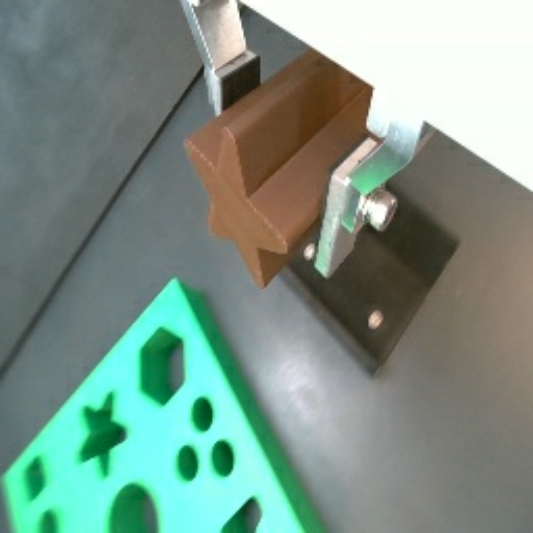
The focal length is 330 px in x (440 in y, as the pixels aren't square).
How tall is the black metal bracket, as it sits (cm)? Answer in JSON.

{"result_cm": 6}

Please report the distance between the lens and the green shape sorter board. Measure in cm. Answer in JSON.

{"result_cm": 28}

